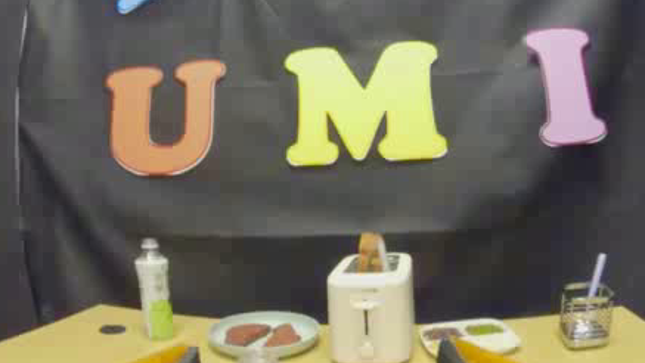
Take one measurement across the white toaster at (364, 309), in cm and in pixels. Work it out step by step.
Physical size: about 12.7 cm
Edge pixels: (328, 309), (414, 309)
Apparent size = 414 - 328 = 86 px
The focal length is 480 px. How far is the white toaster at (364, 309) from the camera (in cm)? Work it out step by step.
Depth = focal length * physical size / apparent size = 480 * 12.7 / 86 = 70.9 cm
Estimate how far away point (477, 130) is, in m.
0.96
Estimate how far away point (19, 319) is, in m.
0.95
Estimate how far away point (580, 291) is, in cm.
69.2
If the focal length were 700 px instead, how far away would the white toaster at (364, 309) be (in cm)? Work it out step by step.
Depth = focal length * physical size / apparent size = 700 * 12.7 / 86 = 103.4 cm
